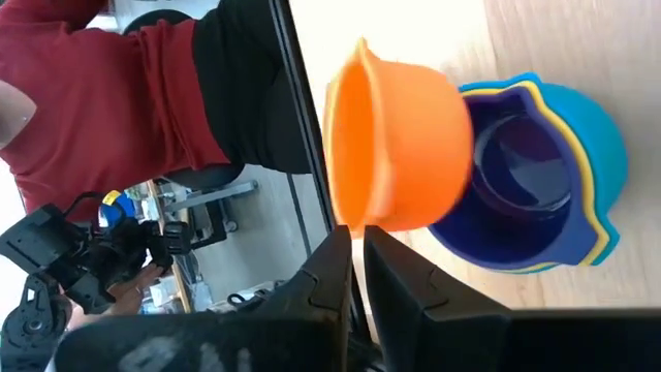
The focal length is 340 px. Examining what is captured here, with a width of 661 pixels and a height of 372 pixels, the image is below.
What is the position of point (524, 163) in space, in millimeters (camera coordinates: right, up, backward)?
(97, 11, -169)

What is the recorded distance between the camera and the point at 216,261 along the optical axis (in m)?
3.62

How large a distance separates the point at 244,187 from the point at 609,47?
2.55 metres

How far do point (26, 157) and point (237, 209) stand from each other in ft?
7.61

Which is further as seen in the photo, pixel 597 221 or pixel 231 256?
pixel 231 256

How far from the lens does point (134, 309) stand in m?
0.43

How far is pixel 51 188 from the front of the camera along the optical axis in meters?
0.55

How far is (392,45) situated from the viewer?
23.6 centimetres

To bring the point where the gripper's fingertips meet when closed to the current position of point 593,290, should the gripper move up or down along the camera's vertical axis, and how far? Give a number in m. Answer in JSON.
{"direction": "down", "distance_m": 0.035}

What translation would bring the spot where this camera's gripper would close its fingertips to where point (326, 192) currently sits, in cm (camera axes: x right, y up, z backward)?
(-1.6, 1.0, -23.4)

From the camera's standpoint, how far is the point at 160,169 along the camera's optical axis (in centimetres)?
64.5

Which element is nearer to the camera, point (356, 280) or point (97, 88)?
point (356, 280)

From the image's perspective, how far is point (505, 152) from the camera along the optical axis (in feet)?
0.57

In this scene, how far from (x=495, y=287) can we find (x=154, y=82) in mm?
620

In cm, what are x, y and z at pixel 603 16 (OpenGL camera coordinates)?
(11.5, 7.1, -14.1)

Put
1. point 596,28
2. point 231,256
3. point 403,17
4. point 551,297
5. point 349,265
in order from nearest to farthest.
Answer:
point 349,265, point 596,28, point 551,297, point 403,17, point 231,256

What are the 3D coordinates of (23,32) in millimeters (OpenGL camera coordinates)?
(-492, 242, -530)

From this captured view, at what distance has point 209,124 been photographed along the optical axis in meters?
0.63

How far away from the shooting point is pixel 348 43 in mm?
272

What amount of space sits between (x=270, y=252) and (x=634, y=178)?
2422 mm

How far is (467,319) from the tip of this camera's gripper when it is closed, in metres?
0.06

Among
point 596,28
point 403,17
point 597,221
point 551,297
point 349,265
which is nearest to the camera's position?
point 349,265

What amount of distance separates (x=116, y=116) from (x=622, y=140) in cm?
65.4

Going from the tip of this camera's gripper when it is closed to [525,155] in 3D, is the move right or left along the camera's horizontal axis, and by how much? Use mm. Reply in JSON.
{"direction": "right", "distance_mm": 86}

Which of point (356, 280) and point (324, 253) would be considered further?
point (356, 280)

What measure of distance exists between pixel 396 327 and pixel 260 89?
58.1 centimetres

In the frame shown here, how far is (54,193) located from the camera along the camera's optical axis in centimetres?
55.3
